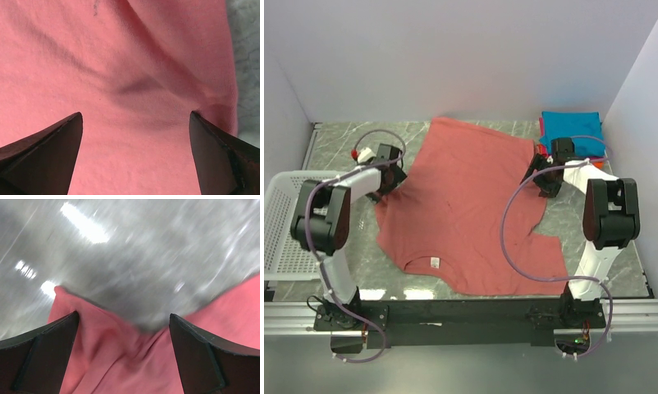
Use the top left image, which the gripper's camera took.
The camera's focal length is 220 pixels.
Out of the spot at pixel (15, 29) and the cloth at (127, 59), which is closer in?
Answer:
Of the spot at pixel (15, 29) and the cloth at (127, 59), nearest the camera position is the cloth at (127, 59).
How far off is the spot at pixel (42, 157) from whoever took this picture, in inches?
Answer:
Measured from the camera, the spot at pixel (42, 157) is 3.7in away.
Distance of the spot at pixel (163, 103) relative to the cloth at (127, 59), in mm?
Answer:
The distance separating the cloth at (127, 59) and the spot at pixel (163, 103) is roughly 40mm.
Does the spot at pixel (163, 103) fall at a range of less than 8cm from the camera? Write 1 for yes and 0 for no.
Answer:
0
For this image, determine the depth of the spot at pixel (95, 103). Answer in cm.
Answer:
The spot at pixel (95, 103) appears at a camera distance of 18.4cm.
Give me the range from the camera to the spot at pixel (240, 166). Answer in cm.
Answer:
From the lens, the spot at pixel (240, 166) is about 6.9cm away.
